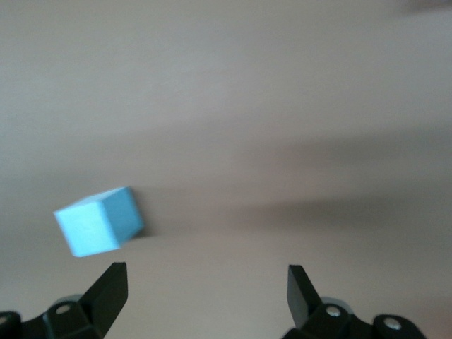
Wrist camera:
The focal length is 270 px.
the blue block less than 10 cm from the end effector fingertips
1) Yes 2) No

2

